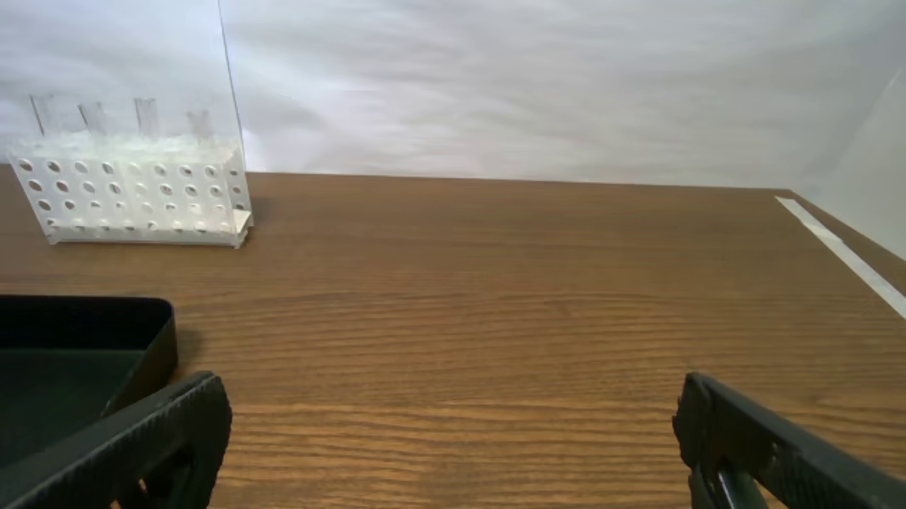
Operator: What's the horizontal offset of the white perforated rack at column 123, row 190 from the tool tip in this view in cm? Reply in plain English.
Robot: Taken left-right from the claw, the white perforated rack at column 123, row 190 is located 31.2 cm left.
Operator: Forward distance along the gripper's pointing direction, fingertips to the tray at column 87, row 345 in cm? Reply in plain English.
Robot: The forward distance from the fingertips along the tool axis to the tray at column 87, row 345 is 14.8 cm.
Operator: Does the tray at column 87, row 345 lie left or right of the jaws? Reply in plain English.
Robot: For alignment with the tray at column 87, row 345, the direction of travel is left.
